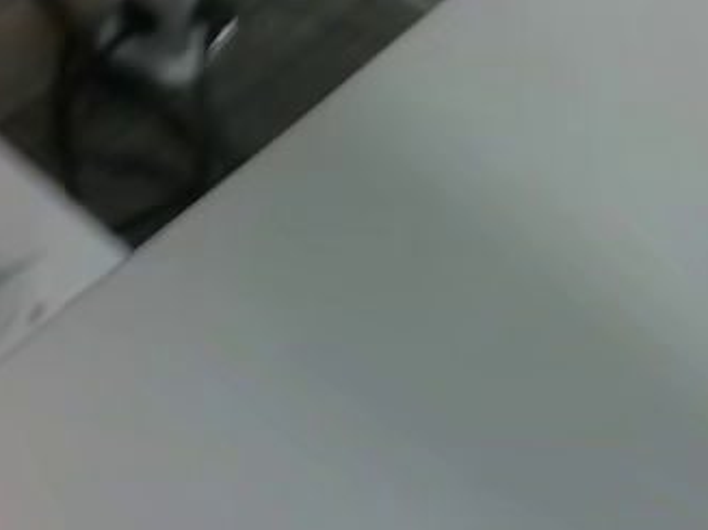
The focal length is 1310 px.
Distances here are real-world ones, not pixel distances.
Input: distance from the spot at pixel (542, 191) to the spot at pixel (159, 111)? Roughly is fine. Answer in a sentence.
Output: The distance separating the spot at pixel (542, 191) and the spot at pixel (159, 111) is roughly 36 inches.
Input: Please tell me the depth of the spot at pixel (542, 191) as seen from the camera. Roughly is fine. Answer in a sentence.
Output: In this image, the depth of the spot at pixel (542, 191) is roughly 12 inches.
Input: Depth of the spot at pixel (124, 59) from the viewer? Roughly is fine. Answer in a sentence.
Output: The camera sees the spot at pixel (124, 59) at a depth of 45 inches.
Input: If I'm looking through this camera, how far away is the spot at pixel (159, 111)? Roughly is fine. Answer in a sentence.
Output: The distance from the camera to the spot at pixel (159, 111) is 47 inches.
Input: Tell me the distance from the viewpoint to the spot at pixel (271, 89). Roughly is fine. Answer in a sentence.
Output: The spot at pixel (271, 89) lies at roughly 48 inches from the camera.
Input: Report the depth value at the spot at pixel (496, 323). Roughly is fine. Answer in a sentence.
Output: In this image, the depth of the spot at pixel (496, 323) is roughly 11 inches.
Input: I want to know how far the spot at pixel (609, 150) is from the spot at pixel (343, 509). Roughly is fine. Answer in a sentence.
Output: A straight line from the spot at pixel (609, 150) to the spot at pixel (343, 509) would be 4 inches long.
